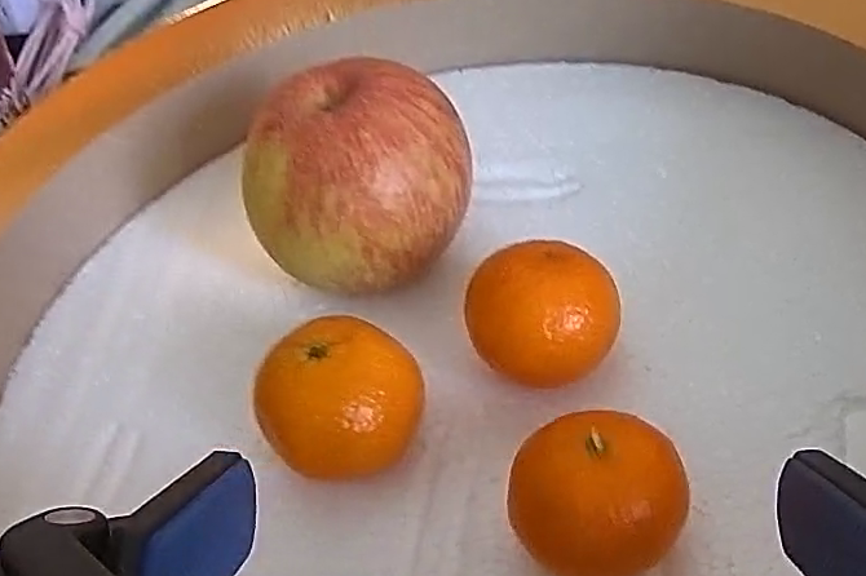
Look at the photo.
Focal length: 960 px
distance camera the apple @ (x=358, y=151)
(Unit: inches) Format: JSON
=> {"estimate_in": 11.5}
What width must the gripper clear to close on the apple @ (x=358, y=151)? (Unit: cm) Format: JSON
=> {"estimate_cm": 7.5}
